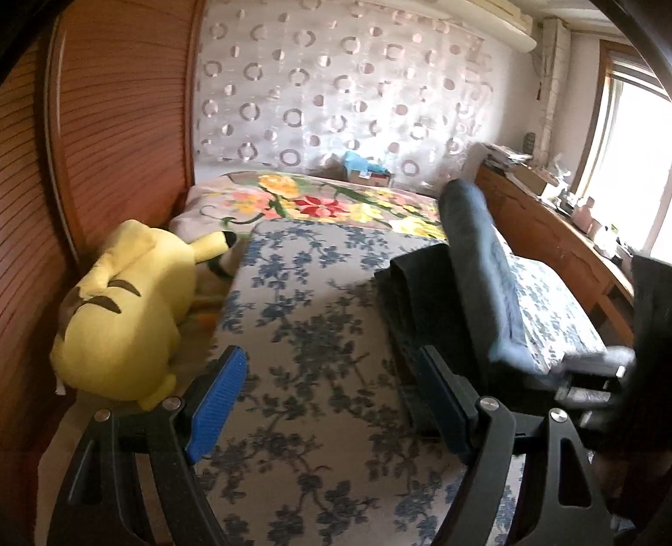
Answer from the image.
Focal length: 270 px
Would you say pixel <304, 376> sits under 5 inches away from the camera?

no

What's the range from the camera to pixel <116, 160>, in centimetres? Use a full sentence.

Pixel <116, 160> is at a depth of 46.8 centimetres.

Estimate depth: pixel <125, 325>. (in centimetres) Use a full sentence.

Pixel <125, 325> appears at a camera distance of 28.4 centimetres.

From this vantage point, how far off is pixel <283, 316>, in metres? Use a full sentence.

Relative to the camera, pixel <283, 316> sits at a depth of 0.269 metres.

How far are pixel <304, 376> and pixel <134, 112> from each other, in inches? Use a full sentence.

Measured in 3D, the distance from pixel <304, 376> to pixel <134, 112> is 30.7 inches.

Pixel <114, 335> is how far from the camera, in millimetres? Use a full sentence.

Pixel <114, 335> lies at roughly 261 millimetres from the camera.

